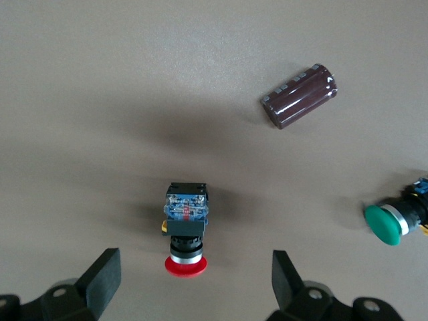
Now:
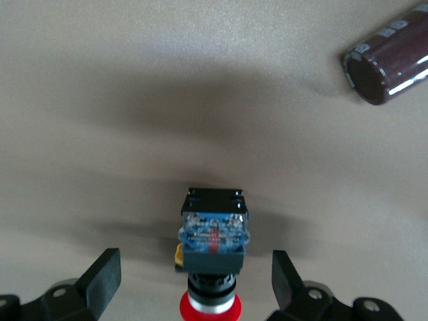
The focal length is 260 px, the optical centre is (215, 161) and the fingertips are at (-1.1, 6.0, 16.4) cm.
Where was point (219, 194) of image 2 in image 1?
[190, 184]
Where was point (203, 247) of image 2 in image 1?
[179, 217]
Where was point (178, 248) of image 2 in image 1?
[164, 221]
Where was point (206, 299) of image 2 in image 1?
[182, 254]
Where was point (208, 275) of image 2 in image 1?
[183, 237]
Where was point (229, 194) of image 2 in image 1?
[196, 185]
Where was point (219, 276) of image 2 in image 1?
[190, 237]
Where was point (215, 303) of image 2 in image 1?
[188, 256]
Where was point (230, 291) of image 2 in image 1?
[198, 249]
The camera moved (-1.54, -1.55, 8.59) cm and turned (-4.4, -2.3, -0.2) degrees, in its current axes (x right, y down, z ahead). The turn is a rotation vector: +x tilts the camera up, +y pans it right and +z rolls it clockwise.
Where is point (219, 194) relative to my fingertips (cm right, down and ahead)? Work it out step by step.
Same point in image 1: (190, 184)
Lens distortion: small
With the camera's turn undone = (190, 184) rotated by (4.4, 2.3, 0.2) degrees = (201, 164)
Shift in y = 164 - 194 = -30 px
Pixels from centre = 164 - 161 = 3 px
Depth = (focal length · move down - pixels from centre · move ahead) / shift = (260 · (-1.55) - 3 · 8.59) / (-30) = (-403 - 25.77) / (-30) = -428.77 / (-30) = 14.3 cm
Right of the camera = (x - centre x) · depth / focal length = (219 - 215) · 14.3 / 260 = 0.2 cm
Down from the camera = (y - centre y) · depth / focal length = (194 - 161) · 14.3 / 260 = 1.8 cm
From the fingertips = (right, down, depth) - fingertips = (0.2, 1.8, 14.3) - (-1.1, 6.0, 16.4) = (1.3, -4.2, -2.1) cm
If I closed now, would that point be between the fingertips? no
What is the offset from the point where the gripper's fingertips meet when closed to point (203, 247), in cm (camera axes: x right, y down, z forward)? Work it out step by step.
Same point in image 1: (179, 217)
Lens distortion: small
With the camera's turn undone = (179, 217) rotated by (4.4, 2.3, 0.2) degrees = (190, 196)
Shift in y = 196 - 247 = -51 px
Pixels from centre = 196 - 161 = 35 px
Depth = (focal length · move down - pixels from centre · move ahead) / shift = (260 · (-1.55) - 35 · 8.59) / (-51) = (-403 - 300.65) / (-51) = -703.65 / (-51) = 13.8 cm
Right of the camera = (x - centre x) · depth / focal length = (203 - 215) · 13.8 / 260 = -0.6 cm
Down from the camera = (y - centre y) · depth / focal length = (247 - 161) · 13.8 / 260 = 4.6 cm
From the fingertips = (right, down, depth) - fingertips = (-0.6, 4.6, 13.8) - (-1.1, 6.0, 16.4) = (0.5, -1.4, -2.6) cm
If I closed now, would that point be between the fingertips? maybe
